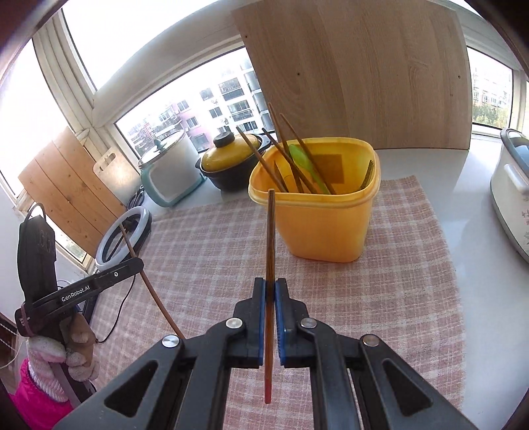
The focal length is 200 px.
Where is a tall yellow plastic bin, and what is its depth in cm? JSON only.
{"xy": [324, 227], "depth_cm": 21.3}
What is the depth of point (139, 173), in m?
0.708
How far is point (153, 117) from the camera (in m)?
0.556
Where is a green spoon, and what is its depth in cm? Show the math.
Position in the image: (298, 154)
Edges: (291, 144), (321, 189)
Apparent size = sqrt((321 - 291)^2 + (189 - 144)^2) = 54 px
True size ≈ 7.3 cm
Depth = focal length * true size / apparent size = 200 * 7.3 / 54 = 27.0 cm
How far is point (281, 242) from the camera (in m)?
0.338
